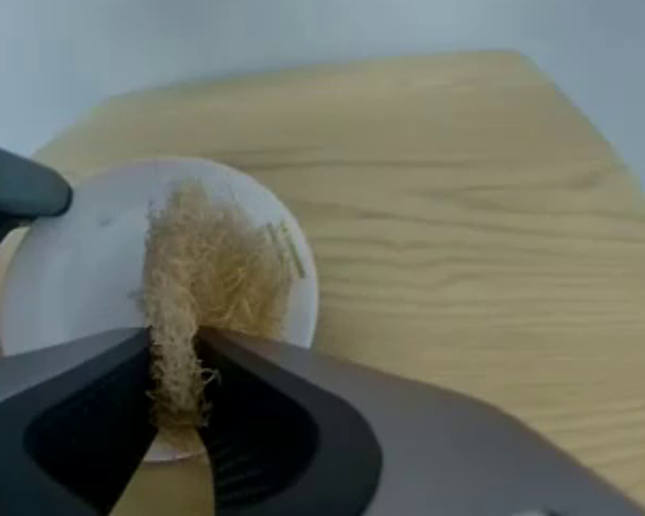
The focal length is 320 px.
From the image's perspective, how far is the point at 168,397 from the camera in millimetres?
98

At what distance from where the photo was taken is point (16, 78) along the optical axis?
0.365 m

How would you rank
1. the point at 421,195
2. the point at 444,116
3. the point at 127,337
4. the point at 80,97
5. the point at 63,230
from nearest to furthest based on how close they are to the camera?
the point at 127,337 → the point at 63,230 → the point at 421,195 → the point at 444,116 → the point at 80,97

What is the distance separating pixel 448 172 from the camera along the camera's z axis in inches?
8.48

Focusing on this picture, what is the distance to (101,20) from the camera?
0.300m

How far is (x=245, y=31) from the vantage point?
12.96 inches

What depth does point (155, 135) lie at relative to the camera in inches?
11.59

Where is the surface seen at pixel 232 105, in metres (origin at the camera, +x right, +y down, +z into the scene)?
(-0.088, -0.162, 0.315)

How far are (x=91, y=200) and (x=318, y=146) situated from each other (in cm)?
17.2

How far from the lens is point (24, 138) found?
19.45 inches

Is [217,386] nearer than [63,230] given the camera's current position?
Yes

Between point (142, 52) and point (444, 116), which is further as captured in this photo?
point (142, 52)

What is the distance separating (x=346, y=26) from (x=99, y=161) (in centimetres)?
32.1

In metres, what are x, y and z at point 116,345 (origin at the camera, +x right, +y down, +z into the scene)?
(-0.056, 0.029, 0.082)

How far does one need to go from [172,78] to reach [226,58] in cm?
9.2

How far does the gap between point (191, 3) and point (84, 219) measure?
33.5cm

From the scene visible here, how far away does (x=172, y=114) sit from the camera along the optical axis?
321 mm

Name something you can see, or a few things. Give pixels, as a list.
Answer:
- plate (73, 272)
- scrubber (200, 272)
